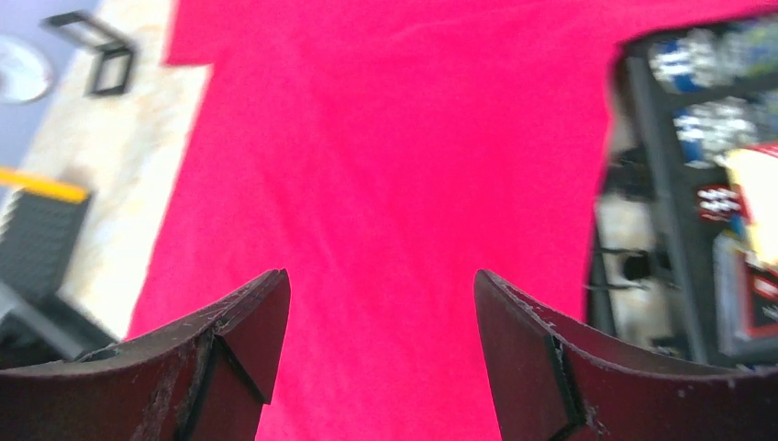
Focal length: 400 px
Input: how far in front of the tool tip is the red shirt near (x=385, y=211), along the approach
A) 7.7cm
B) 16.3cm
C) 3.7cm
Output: B)
